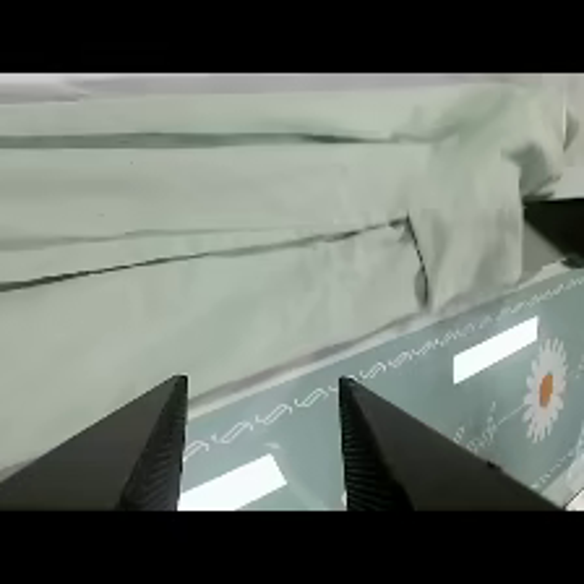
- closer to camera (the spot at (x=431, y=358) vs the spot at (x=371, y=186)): The spot at (x=371, y=186)
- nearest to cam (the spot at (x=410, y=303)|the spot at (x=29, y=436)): The spot at (x=29, y=436)
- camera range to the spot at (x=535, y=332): 66.4 centimetres
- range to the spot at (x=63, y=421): 29.3 centimetres
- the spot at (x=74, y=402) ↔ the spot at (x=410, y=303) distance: 28.2 centimetres
